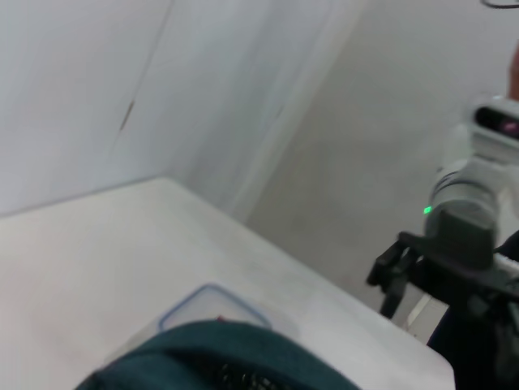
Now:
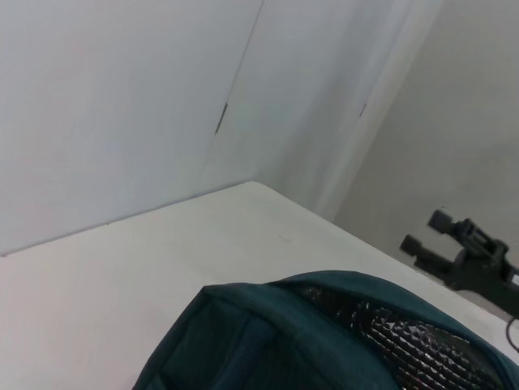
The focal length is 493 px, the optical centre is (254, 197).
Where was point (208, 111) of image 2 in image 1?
[111, 108]
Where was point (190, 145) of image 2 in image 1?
[90, 140]
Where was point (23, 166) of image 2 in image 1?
out of view
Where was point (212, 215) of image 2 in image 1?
[112, 213]
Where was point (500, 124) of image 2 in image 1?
[407, 134]
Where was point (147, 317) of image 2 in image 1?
[25, 324]
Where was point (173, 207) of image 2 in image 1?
[69, 203]
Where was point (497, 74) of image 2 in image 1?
[408, 86]
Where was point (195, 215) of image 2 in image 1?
[94, 213]
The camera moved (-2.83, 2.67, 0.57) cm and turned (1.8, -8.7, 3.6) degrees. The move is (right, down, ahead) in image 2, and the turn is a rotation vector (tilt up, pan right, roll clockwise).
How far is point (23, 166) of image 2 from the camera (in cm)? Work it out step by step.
Same point in image 1: out of view, so can't triangulate
Depth by eye ≈ 42.2 cm
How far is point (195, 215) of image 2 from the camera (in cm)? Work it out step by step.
Same point in image 1: (94, 213)
Lens distortion: small
Without the rotation = (94, 213) rotated by (-1.8, 8.7, -3.6) degrees = (175, 235)
Parallax in x = 175 - 195 = -20 px
Pixels from centre = 175 - 254 = -79 px
Depth = (focal length × move right - pixels from centre × move ahead) / parallax = (493 × (-2.83) - (-79) × 0.57) / (-20) = (-1395.19 - (-45.03)) / (-20) = -1350.16 / (-20) = 67.5 cm
